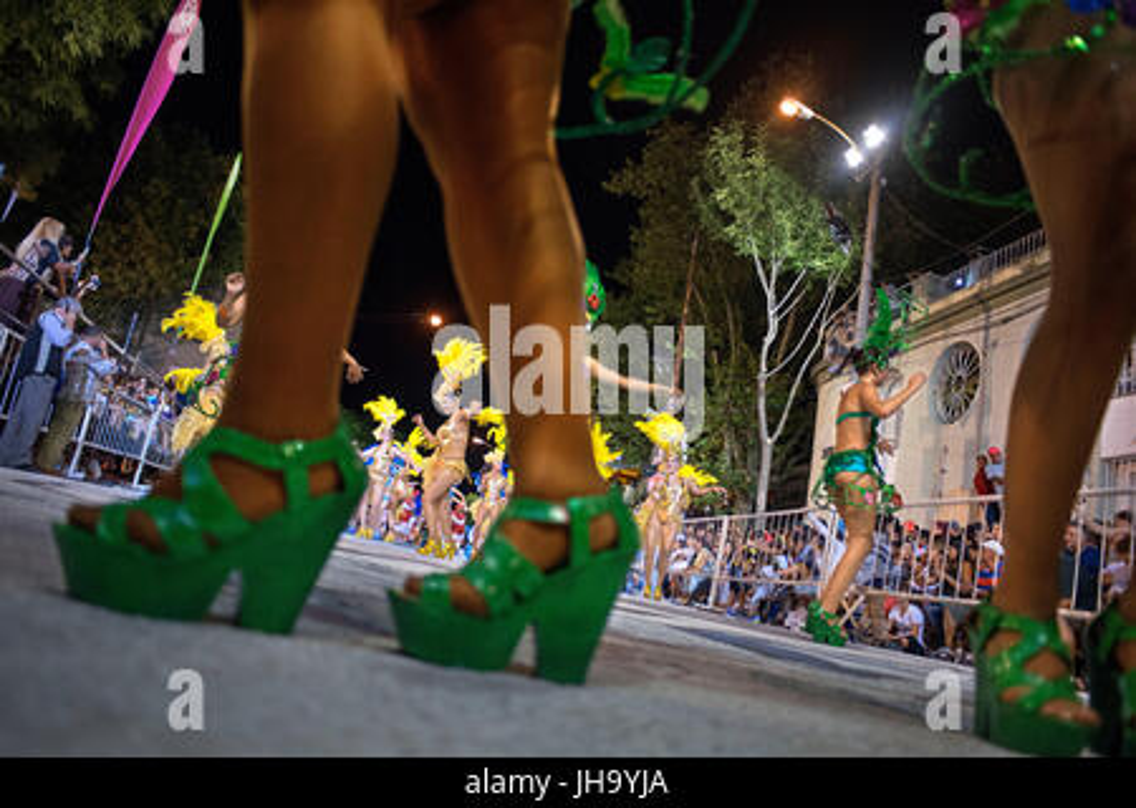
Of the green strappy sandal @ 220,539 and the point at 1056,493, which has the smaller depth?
Going with the green strappy sandal @ 220,539.
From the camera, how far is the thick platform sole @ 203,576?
About 88 centimeters.
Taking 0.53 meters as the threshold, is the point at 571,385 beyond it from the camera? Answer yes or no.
yes
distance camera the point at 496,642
92 centimeters or so.
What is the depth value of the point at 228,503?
Its depth is about 89 centimeters.
